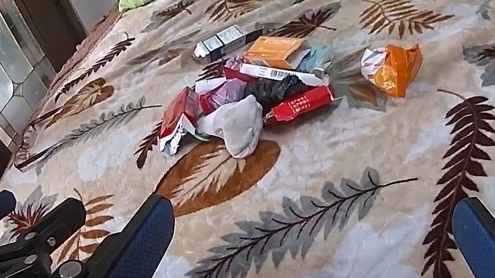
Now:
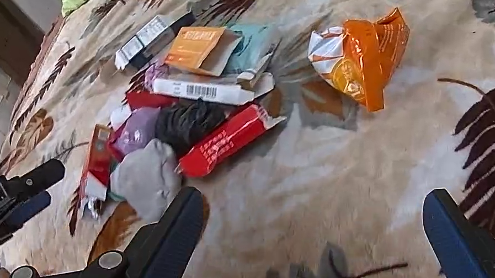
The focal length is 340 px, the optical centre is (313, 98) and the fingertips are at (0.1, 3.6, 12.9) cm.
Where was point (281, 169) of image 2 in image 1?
[335, 128]
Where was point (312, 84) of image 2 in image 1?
[356, 85]
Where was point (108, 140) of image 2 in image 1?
[203, 96]
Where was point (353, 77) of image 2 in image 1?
[389, 78]
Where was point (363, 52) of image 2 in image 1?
[397, 64]
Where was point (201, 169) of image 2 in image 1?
[287, 116]
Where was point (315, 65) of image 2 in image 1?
[364, 69]
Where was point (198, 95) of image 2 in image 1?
[281, 76]
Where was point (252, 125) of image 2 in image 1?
[323, 96]
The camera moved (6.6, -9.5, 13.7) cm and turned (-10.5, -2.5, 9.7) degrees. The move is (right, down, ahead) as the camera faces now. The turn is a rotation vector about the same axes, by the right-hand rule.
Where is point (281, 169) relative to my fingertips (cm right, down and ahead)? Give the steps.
Same point in image 1: (335, 128)
Lens distortion: small
Corrected for the turn = (335, 128) rotated by (10.5, 2.5, -9.7) degrees = (349, 60)
Shift in y = 60 - 169 = -109 px
Pixels from centre = 60 - 98 = -38 px
Depth = (focal length * move down - pixels from centre * move ahead) / shift = (340 * (-9.5) - (-38) * 13.7) / (-109) = (-3230 - (-520.6)) / (-109) = -2709.4 / (-109) = 24.9 cm
Right of the camera = (x - centre x) * depth / focal length = (281 - 313) * 24.9 / 340 = -2.3 cm
Down from the camera = (y - centre y) * depth / focal length = (169 - 98) * 24.9 / 340 = 5.2 cm
Offset = (right, down, depth) - fingertips = (-2.3, 5.2, 24.9) - (0.1, 3.6, 12.9) = (-2.4, 1.6, 12.0) cm
Between the fingers? no
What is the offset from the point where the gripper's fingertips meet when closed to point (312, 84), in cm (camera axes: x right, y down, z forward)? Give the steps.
Same point in image 1: (356, 85)
Lens distortion: small
Corrected for the turn = (356, 85) rotated by (10.5, 2.5, -9.7) degrees = (364, 13)
Shift in y = 13 - 84 = -71 px
Pixels from centre = 13 - 98 = -85 px
Depth = (focal length * move down - pixels from centre * move ahead) / shift = (340 * (-9.5) - (-85) * 13.7) / (-71) = (-3230 - (-1164.5)) / (-71) = -2065.5 / (-71) = 29.1 cm
Right of the camera = (x - centre x) * depth / focal length = (312 - 313) * 29.1 / 340 = -0.1 cm
Down from the camera = (y - centre y) * depth / focal length = (84 - 98) * 29.1 / 340 = -1.2 cm
Offset = (right, down, depth) - fingertips = (-0.1, -1.2, 29.1) - (0.1, 3.6, 12.9) = (-0.2, -4.8, 16.2) cm
Between the fingers? no
